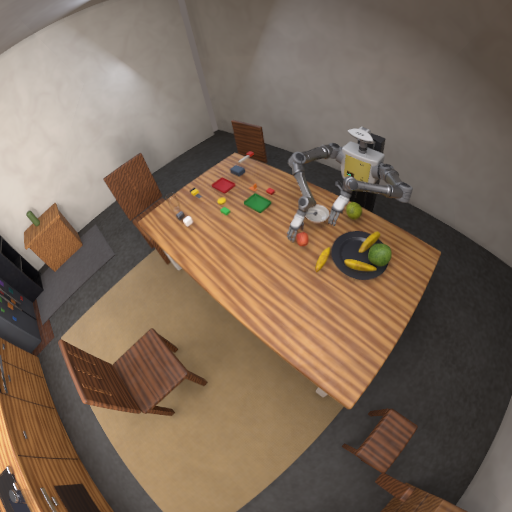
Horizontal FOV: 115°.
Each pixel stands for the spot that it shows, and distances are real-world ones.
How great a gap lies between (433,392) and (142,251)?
3.491 m

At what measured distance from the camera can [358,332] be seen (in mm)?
1304

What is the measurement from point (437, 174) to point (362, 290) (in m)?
1.976

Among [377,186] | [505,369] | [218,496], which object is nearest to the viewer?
[377,186]

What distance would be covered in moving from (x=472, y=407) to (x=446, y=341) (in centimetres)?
70.6

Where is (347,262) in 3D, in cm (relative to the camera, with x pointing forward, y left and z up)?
(153.4, -57.6, -4.1)

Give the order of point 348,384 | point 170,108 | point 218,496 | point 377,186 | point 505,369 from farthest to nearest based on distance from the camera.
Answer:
point 170,108 → point 505,369 → point 218,496 → point 377,186 → point 348,384

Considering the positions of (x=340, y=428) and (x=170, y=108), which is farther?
(x=170, y=108)

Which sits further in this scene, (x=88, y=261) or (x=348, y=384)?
(x=88, y=261)

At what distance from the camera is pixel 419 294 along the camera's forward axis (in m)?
1.359

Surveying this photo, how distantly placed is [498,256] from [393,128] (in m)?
2.045

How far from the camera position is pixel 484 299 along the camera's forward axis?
191.5 centimetres

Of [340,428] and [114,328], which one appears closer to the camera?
[340,428]

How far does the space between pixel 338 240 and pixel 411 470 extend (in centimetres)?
197.1

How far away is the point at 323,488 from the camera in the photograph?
131.3 centimetres

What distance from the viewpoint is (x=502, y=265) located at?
2.067m

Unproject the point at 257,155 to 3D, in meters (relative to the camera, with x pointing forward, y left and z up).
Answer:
(2.833, -0.018, 1.179)

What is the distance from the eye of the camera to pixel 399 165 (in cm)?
259.7

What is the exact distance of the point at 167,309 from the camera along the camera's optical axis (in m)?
2.445

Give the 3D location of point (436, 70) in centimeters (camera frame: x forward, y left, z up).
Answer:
(149.5, -168.2, 172.8)

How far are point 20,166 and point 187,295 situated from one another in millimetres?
3052

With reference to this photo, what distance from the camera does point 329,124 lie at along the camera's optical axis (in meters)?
2.937

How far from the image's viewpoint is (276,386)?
6.146ft
